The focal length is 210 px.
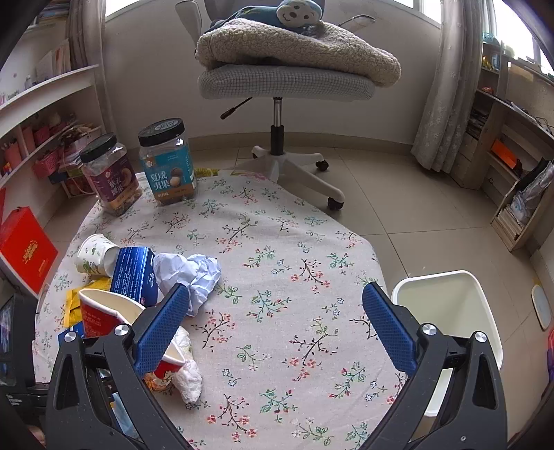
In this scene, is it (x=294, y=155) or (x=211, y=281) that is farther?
(x=294, y=155)

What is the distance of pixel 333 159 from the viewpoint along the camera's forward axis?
115.8cm

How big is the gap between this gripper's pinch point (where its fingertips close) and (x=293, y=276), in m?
0.173

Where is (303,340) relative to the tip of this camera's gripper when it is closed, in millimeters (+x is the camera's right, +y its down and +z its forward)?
(31, 101, 101)

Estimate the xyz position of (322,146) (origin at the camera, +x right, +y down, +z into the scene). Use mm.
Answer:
(290, -511, 1278)

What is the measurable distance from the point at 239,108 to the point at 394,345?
4.216ft

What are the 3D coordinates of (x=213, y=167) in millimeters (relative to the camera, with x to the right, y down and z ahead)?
(-338, -315, 1074)

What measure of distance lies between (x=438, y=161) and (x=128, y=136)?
2.014 m

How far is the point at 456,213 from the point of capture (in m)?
0.855

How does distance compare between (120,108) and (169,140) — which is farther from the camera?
(120,108)

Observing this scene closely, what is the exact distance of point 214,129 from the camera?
1.163 metres

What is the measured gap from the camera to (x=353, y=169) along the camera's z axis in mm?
1083

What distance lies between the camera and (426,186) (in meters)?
1.018

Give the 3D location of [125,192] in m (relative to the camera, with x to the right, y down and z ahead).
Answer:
(-0.338, -0.075, 0.384)

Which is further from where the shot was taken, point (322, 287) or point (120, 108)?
point (120, 108)

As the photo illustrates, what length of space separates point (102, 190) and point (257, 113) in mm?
1019

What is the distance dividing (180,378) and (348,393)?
0.607 feet

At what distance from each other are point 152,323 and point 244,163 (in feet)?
2.686

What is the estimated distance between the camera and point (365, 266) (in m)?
0.310

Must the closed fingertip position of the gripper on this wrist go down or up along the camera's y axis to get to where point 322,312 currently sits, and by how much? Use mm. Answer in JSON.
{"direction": "down", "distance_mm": 75}

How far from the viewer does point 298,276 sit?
29.9cm

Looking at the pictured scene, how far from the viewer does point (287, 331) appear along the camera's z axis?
0.239m

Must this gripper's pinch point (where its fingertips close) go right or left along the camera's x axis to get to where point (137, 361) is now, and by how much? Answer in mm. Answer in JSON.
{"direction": "left", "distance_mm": 52}

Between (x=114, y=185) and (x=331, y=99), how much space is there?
55.5 centimetres

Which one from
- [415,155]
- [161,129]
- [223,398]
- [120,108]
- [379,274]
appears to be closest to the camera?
[223,398]

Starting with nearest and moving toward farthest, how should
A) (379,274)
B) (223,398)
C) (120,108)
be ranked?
(223,398), (379,274), (120,108)

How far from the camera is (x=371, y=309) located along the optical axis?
0.319 feet
